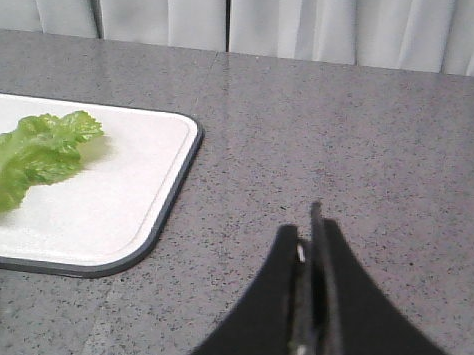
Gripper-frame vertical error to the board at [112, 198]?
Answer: down: 14.6cm
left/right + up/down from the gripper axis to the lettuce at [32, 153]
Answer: left: 25.6cm; down: 11.6cm
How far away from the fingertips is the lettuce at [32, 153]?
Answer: 43.1cm
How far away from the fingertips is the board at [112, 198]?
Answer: 37.2cm
